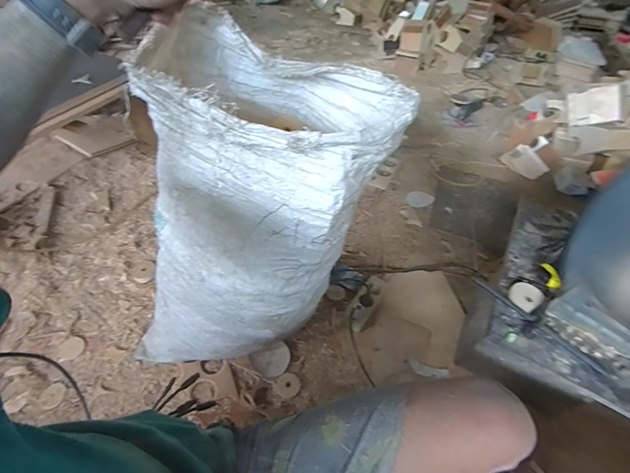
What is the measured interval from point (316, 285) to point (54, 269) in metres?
0.86

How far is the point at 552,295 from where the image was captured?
66.4 cm

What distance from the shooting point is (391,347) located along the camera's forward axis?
3.024 feet

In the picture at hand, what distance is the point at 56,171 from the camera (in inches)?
50.78

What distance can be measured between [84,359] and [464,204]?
128.0 cm

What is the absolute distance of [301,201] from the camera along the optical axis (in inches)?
17.91

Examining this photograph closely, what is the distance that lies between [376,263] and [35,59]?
976mm

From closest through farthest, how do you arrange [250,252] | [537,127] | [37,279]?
[250,252], [37,279], [537,127]

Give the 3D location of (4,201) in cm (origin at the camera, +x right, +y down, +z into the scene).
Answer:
(-100.5, -11.4, 111.0)

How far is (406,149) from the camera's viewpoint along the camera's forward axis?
1612 mm

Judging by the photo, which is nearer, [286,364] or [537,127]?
[286,364]

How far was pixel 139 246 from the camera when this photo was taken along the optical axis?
1064 millimetres

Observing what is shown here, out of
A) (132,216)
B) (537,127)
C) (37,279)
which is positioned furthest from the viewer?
(537,127)

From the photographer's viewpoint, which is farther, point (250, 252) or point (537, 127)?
point (537, 127)

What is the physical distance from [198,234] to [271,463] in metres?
0.34

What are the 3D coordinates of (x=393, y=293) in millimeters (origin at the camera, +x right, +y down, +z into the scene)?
(220, 159, 1033)

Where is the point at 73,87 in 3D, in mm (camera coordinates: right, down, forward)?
(-607, -375, 862)

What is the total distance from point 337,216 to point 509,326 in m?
0.37

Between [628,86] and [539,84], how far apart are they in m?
0.94

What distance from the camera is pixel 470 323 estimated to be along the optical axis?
0.92m

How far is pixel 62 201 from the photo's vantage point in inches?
46.54

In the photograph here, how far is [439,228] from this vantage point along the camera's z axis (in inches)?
50.31

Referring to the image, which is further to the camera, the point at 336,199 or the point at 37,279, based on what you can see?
the point at 37,279
